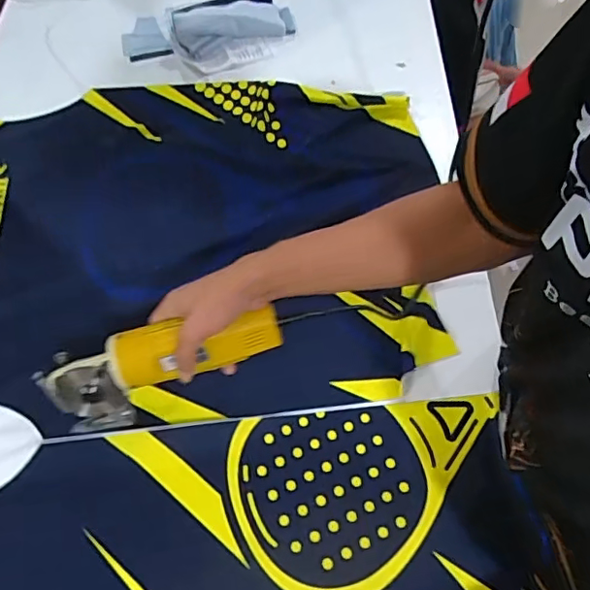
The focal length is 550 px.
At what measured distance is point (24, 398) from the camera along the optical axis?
0.622m

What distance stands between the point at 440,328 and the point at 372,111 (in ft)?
1.281

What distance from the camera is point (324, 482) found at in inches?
22.85

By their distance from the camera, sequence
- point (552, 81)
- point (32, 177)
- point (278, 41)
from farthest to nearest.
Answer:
point (278, 41)
point (32, 177)
point (552, 81)

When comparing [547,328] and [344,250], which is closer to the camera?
[547,328]

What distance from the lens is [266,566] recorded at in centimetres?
53.5

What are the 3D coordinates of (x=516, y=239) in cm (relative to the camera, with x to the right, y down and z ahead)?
(18.3, -4.6, 44.4)

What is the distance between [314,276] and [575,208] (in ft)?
0.862

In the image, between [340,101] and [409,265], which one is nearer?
[409,265]

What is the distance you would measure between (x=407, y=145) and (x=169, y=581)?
67.2 centimetres

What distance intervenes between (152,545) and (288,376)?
0.226 meters

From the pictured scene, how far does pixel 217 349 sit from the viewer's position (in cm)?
55.7

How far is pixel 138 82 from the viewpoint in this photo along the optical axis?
941mm

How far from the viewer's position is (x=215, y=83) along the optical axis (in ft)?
3.040

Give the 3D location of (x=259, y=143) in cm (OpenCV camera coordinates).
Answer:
(-5.4, -23.5, 85.7)

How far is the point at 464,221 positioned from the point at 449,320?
21.7 cm

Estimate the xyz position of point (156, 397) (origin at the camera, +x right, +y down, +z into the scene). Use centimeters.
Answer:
(-15.8, 11.8, 63.1)

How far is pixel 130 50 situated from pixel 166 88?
0.127m

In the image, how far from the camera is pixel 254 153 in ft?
2.802

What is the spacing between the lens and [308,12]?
1018 millimetres

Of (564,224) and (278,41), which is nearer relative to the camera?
(564,224)

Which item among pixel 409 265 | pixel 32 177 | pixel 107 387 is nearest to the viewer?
pixel 409 265

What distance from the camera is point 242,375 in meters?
0.633
